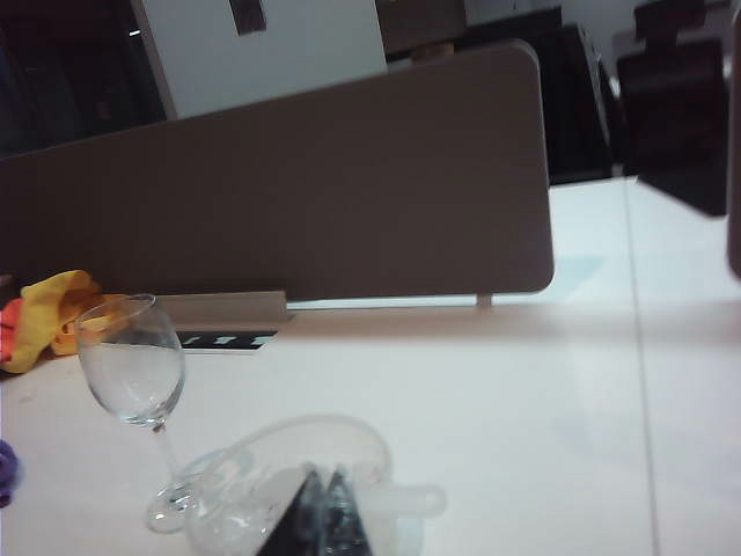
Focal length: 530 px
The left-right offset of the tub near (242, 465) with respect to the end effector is 109 mm to the left.
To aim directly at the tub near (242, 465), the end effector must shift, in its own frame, down.
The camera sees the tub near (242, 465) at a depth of 443 mm.
